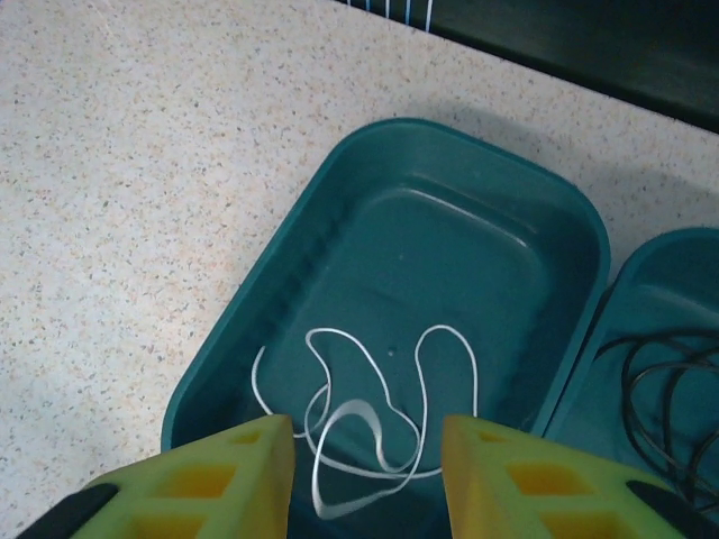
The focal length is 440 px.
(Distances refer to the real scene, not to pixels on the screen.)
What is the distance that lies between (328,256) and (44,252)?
0.214 meters

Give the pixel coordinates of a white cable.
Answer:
(349, 410)

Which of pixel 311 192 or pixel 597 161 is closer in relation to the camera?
pixel 311 192

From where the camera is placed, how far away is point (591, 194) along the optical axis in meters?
0.307

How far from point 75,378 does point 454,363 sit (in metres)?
0.250

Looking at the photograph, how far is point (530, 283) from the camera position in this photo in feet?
0.933

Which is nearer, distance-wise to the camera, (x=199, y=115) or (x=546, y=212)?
(x=546, y=212)

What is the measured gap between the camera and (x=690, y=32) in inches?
10.72

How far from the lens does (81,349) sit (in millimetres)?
297

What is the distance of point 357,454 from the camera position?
26.3 centimetres

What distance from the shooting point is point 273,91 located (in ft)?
1.150

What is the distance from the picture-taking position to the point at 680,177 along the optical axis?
30.7cm

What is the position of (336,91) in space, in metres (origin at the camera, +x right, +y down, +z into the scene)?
(-0.020, -0.144, 0.347)

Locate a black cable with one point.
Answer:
[664, 381]

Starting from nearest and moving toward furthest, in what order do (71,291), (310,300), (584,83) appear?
1. (310,300)
2. (71,291)
3. (584,83)

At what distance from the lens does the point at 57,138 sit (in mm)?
351

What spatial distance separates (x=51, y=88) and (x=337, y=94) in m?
0.244

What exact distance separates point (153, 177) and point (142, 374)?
147 mm

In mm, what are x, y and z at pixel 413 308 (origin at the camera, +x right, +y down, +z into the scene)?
(34, 22, 287)
